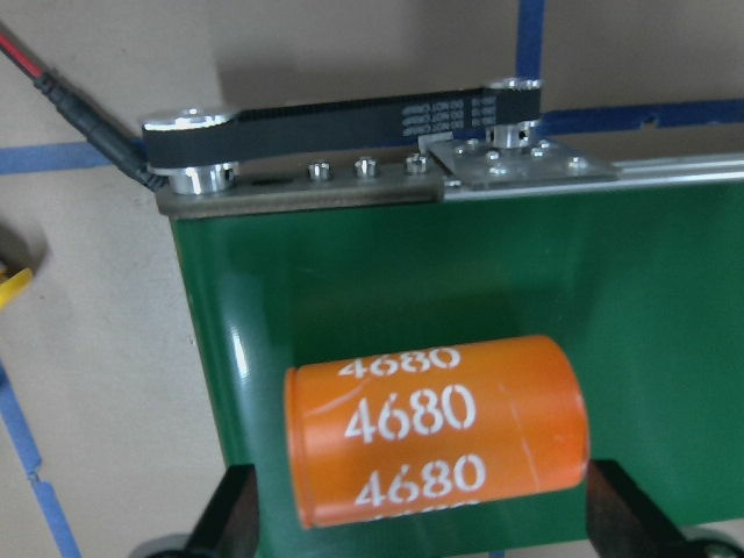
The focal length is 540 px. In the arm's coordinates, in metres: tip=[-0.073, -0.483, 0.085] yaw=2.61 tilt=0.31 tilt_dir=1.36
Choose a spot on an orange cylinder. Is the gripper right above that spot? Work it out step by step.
Orange cylinder: at (440, 427)
Going straight down, the gripper lands at: (416, 474)
Error right in the picture ≈ 0.006 m
Error up in the picture ≈ 0.020 m
Picture right, in the arm's axes = (cos(yaw), sin(yaw)) = (cos(2.61), sin(2.61)) = (-0.862, 0.507)
Picture up, in the arm's axes = (-sin(yaw), cos(yaw)) = (-0.507, -0.862)
Move = error right * picture right + error up * picture up = 0.006 * (-0.862, 0.507) + 0.020 * (-0.507, -0.862) = (-0.015, -0.014) m
Target = tip + move = (-0.073, -0.483) + (-0.015, -0.014) = (-0.088, -0.497) m
Distance to move = sqrt((-0.015)^2 + (-0.014)^2) = 0.021 m
Lined up (within 0.02 m)? 0.021 >= 0.02, so no
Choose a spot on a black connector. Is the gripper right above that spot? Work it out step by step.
Black connector: at (78, 113)
Going straight down, the gripper lands at: (416, 474)
Error right in the picture ≈ -0.109 m
Error up in the picture ≈ 0.097 m
Picture right, in the arm's axes = (cos(yaw), sin(yaw)) = (cos(2.61), sin(2.61)) = (-0.862, 0.507)
Picture up, in the arm's axes = (-sin(yaw), cos(yaw)) = (-0.507, -0.862)
Move = error right * picture right + error up * picture up = -0.109 * (-0.862, 0.507) + 0.097 * (-0.507, -0.862) = (0.045, -0.139) m
Target = tip + move = (-0.073, -0.483) + (0.045, -0.139) = (-0.028, -0.622) m
Distance to move = sqrt(0.045^2 + (-0.139)^2) = 0.146 m
Lined up (within 0.02 m)? 0.146 >= 0.02, so no
